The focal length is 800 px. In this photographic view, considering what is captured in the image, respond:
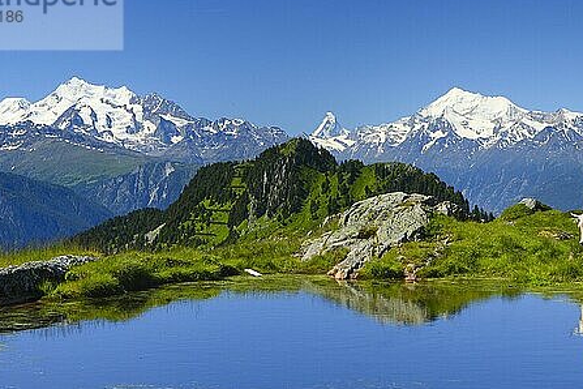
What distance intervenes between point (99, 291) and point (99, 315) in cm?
808

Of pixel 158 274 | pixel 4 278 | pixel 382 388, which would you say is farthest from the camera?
pixel 158 274

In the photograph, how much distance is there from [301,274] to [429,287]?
17294mm

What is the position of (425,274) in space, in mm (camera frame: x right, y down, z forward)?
(9184, 5484, 53971)

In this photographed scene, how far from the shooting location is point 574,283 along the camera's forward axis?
4304 cm

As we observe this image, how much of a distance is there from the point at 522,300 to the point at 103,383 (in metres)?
23.0

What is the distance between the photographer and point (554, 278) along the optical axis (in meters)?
45.1

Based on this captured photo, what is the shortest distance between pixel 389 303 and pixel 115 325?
13.6m

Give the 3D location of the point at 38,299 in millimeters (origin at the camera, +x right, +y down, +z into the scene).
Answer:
(-12818, 5330, 40641)

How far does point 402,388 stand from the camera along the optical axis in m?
19.9

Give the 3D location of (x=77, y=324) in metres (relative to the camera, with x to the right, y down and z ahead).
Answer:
(-8.80, 5.35, 32.94)

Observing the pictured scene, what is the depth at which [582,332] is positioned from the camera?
89.4 feet

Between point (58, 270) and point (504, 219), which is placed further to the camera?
point (504, 219)

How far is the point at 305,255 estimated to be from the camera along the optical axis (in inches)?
2729

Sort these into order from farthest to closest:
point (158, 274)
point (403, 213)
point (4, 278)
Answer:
point (403, 213), point (158, 274), point (4, 278)

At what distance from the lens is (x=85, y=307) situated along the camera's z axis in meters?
39.3

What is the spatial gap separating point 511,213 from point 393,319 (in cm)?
4876

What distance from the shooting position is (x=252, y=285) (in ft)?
172

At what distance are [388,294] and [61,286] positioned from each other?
17.5 metres

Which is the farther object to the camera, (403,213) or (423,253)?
(403,213)

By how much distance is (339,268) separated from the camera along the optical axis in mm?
60813

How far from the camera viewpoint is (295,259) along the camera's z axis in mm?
68717

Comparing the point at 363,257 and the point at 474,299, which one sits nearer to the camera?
the point at 474,299
